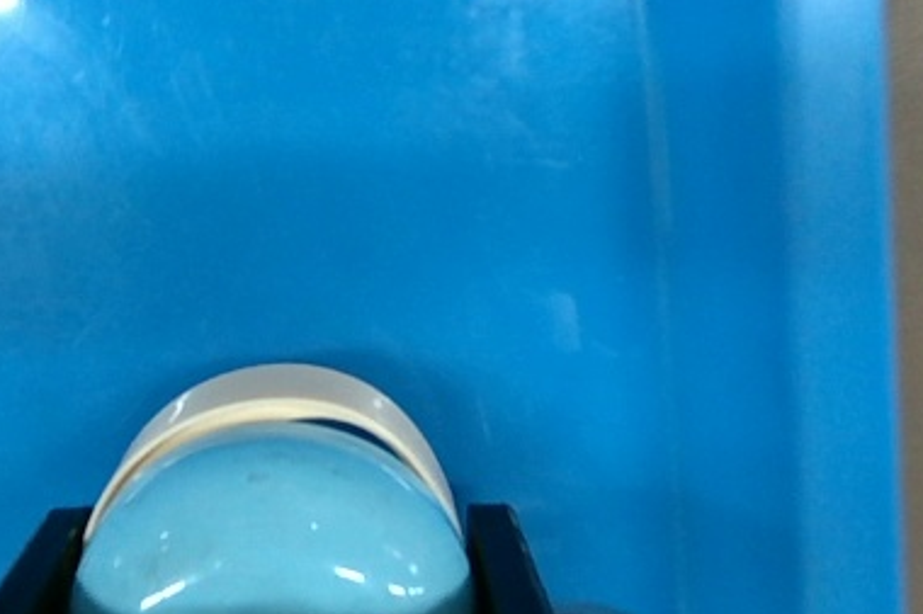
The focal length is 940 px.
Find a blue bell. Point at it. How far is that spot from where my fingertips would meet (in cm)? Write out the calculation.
Where the fingertips would meet: at (278, 544), depth ~ 16.4 cm
Blue bell: at (278, 576), depth ~ 11.6 cm
Forward = object depth - fingertip depth = 11.6 - 16.4 = -4.8 cm
Right of the fingertips ~ 0.3 cm
Down from the fingertips ~ -1.3 cm
Total distance = sqrt(forward**2 + right**2 + down**2) = sqrt((-4.8)**2 + 0.3**2 + (-1.3)**2) = 5.0 cm
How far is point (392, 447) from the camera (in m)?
0.140
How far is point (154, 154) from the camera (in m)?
0.160
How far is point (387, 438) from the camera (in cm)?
14.0
